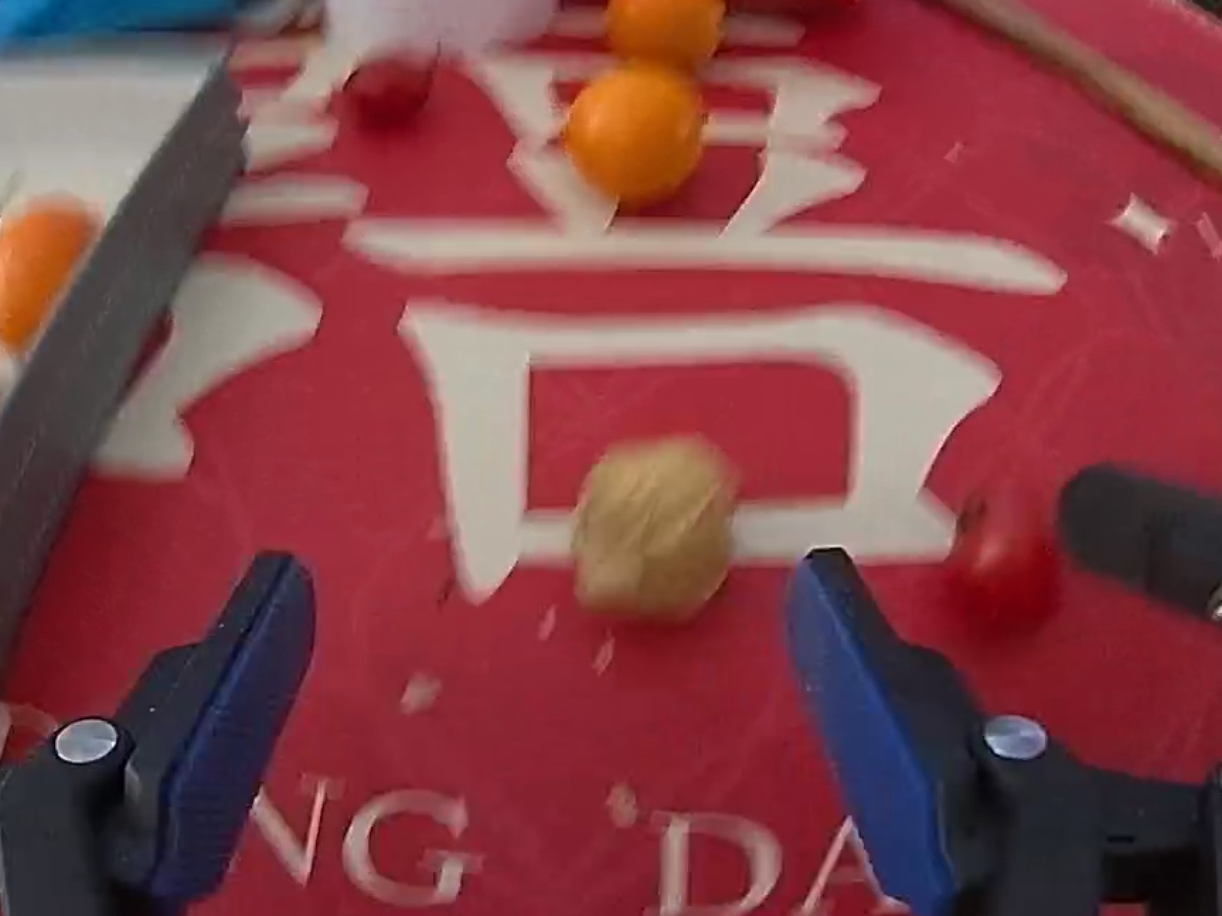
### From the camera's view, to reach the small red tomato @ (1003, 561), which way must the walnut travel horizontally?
Right.

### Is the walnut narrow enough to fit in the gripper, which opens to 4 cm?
Yes.

